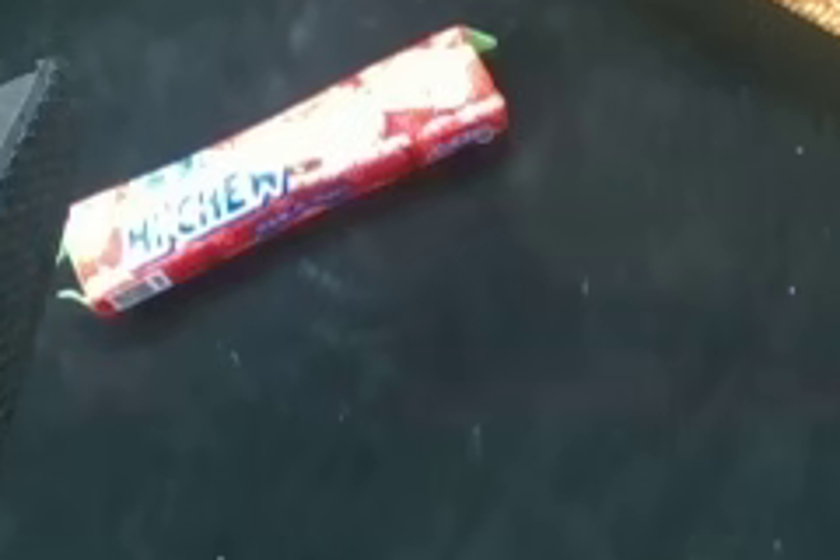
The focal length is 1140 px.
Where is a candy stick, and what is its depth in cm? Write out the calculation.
Pixel: (288, 169)
Opposite edges: (257, 124), (303, 222)
Span in the image = √((303 − 257)² + (222 − 124)²) = 108 px
Physical span ≈ 3.0 cm
Distance = focal length × physical span ÷ span in the image = 1140 × 3.0 ÷ 108 = 31.7 cm
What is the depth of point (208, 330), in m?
0.318
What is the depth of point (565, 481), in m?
0.295
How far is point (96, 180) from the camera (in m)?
0.338
